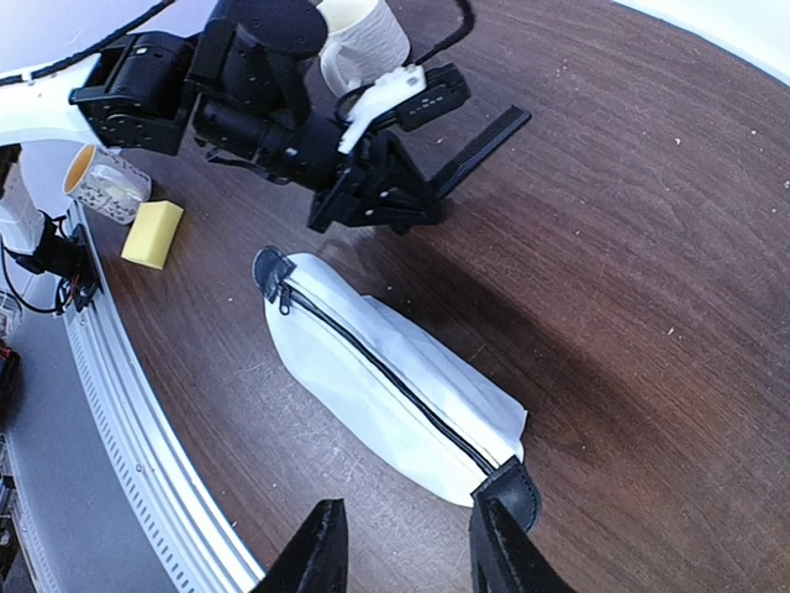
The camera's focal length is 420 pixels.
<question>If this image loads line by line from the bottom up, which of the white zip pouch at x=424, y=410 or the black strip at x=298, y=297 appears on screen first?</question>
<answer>The white zip pouch.</answer>
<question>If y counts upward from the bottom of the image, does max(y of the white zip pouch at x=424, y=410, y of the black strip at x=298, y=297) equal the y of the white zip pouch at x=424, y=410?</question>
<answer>No.</answer>
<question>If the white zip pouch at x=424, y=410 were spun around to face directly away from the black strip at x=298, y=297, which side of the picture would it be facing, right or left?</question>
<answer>Right.</answer>
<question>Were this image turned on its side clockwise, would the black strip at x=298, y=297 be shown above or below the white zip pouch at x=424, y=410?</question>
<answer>Above.</answer>
